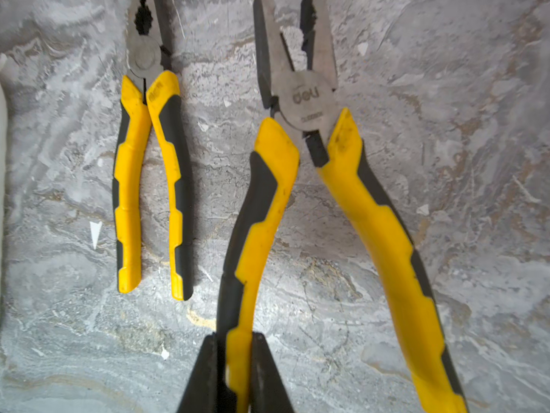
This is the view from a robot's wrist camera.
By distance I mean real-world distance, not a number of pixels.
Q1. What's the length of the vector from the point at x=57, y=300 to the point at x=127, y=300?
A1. 6.1 cm

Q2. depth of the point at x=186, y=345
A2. 17.0 cm

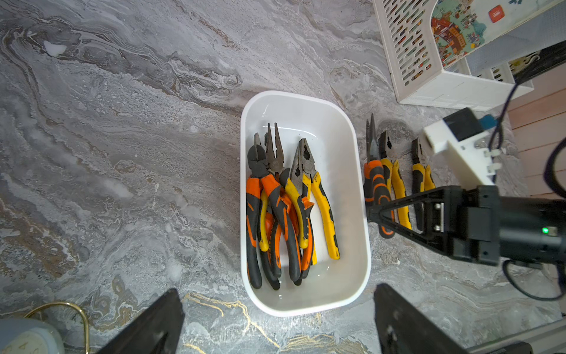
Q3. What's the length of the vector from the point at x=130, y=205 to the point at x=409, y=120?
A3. 51.0 cm

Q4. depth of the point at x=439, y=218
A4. 20.6 cm

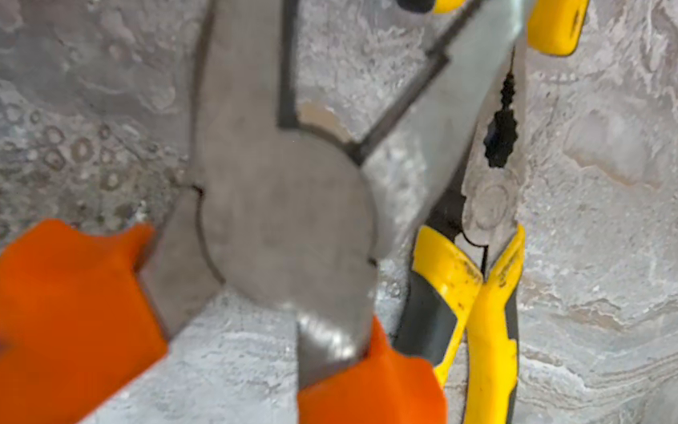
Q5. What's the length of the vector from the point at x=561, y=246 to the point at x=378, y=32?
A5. 10.6 cm

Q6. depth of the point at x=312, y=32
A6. 11.7 cm

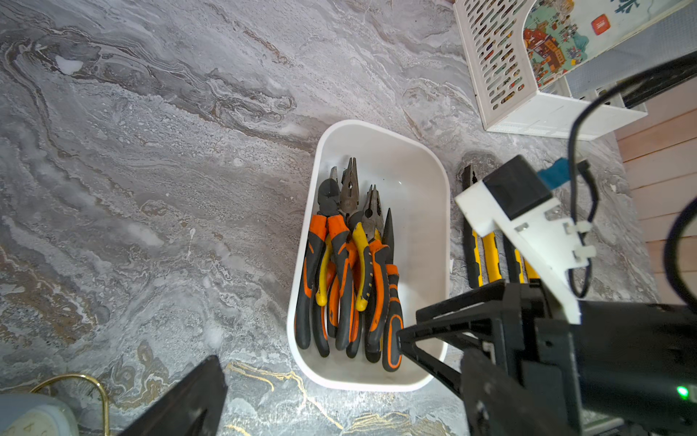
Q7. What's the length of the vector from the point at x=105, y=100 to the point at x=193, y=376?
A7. 30.6 cm

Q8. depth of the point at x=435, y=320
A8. 17.6 cm

